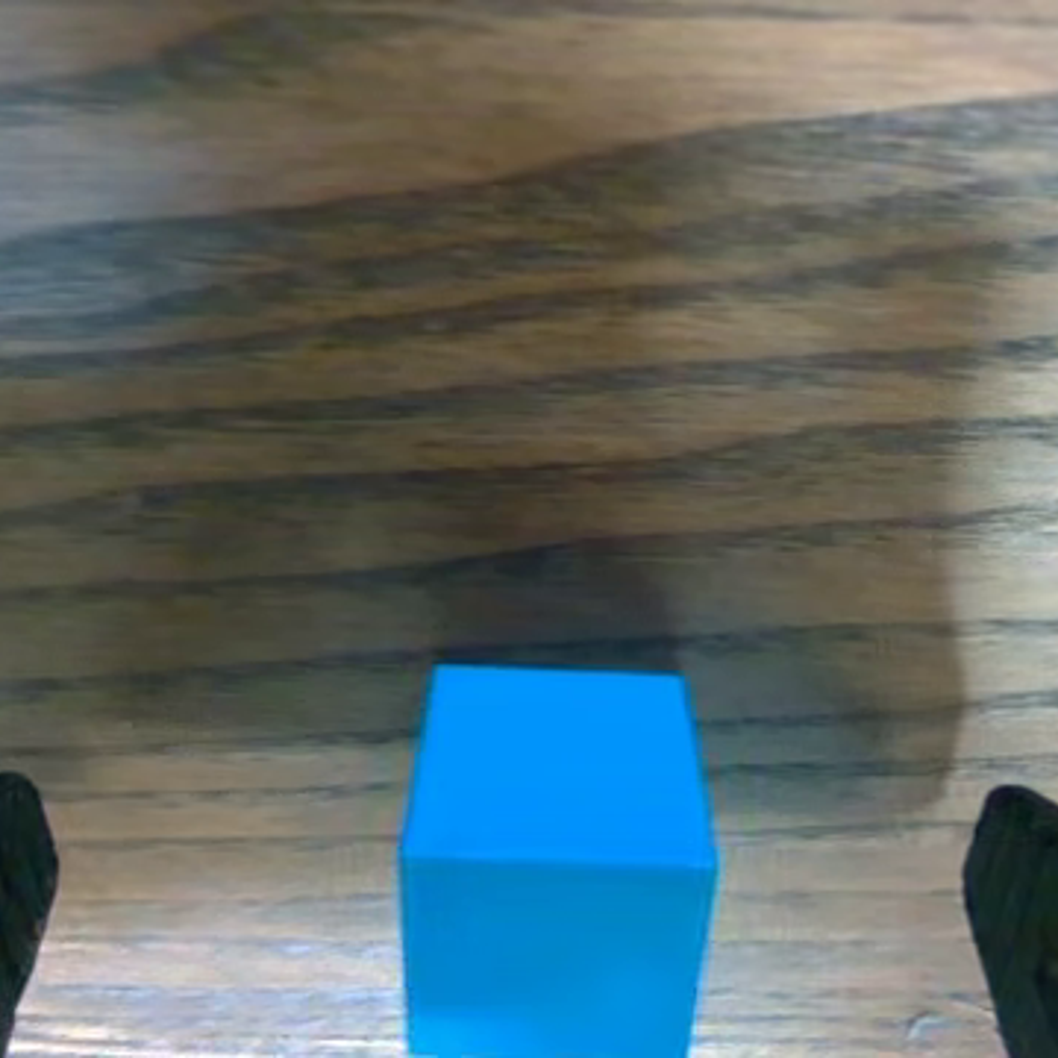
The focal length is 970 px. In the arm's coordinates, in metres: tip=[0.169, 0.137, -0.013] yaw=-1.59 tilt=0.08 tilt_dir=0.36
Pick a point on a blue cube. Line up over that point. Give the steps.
Blue cube: at (559, 839)
Spot straight below the gripper: (507, 834)
Offset right in the picture ≈ 0.005 m
Offset up in the picture ≈ 0.015 m
Picture right, in the arm's axes = (cos(yaw), sin(yaw)) = (cos(-1.59), sin(-1.59)) = (-0.019, -1.000)
Picture up, in the arm's axes = (-sin(yaw), cos(yaw)) = (1.000, -0.019)
Move = offset right × picture right + offset up × picture up = 0.005 × (-0.019, -1.000) + 0.015 × (1.000, -0.019) = (0.015, -0.005) m
Target = tip + move = (0.169, 0.137) + (0.015, -0.005) = (0.184, 0.132) m
Length of the move = √(0.015² + (-0.005)²) = 0.016 m
Lined up to begin with (within 0.02 m)? 0.016 < 0.02, so yes
